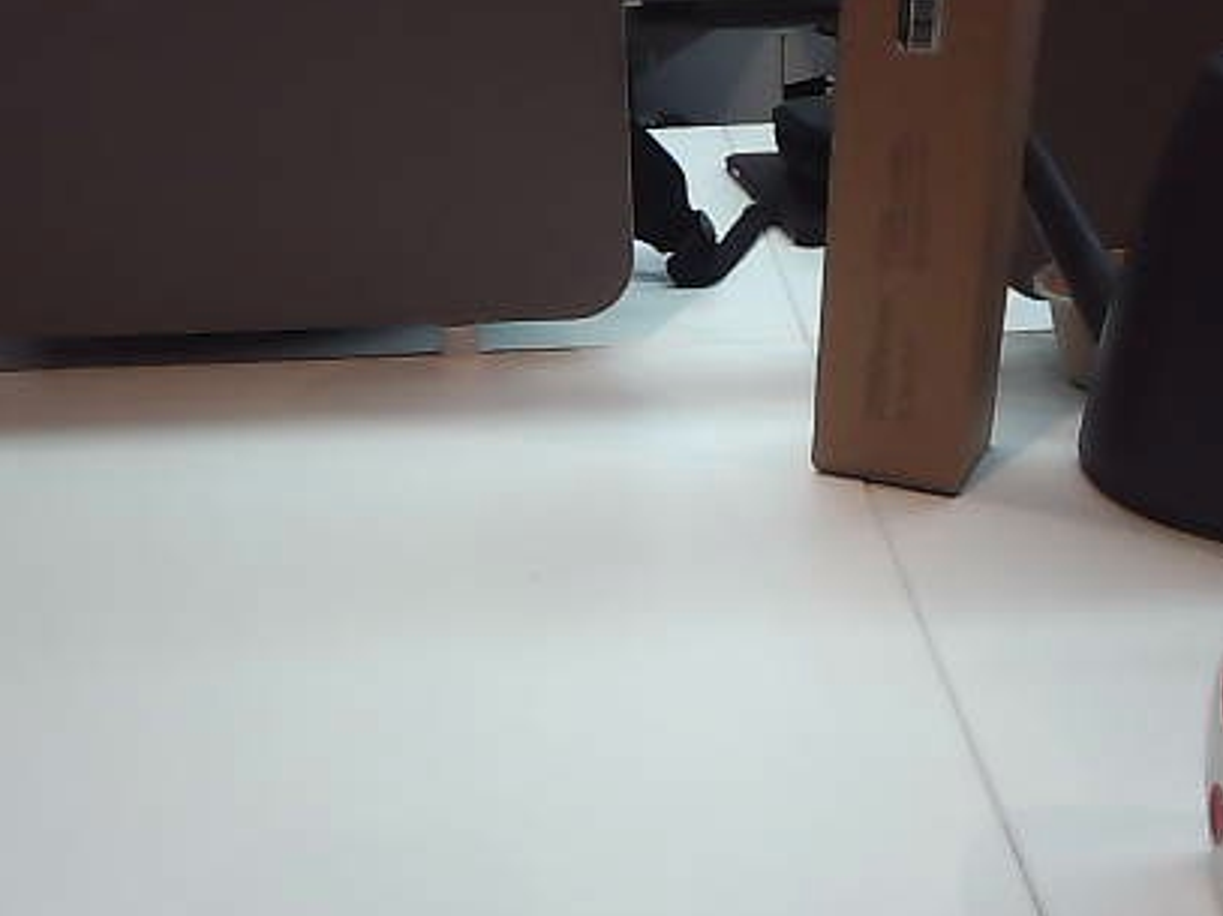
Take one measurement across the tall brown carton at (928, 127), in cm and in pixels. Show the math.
Real size ≈ 7.5 cm
Edge pixels: (836, 121), (1025, 135)
Apparent size = sqrt((1025 - 836)^2 + (135 - 121)^2) = 190 px
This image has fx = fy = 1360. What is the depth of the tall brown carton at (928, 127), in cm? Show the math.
Depth = focal length * real size / apparent size = 1360 * 7.5 / 190 = 53.7 cm
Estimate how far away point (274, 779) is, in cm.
42.2
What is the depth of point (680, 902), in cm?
36.6
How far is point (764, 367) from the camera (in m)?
0.773
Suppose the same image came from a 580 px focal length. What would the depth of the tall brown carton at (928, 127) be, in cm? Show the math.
Depth = focal length * real size / apparent size = 580 * 7.5 / 190 = 22.9 cm
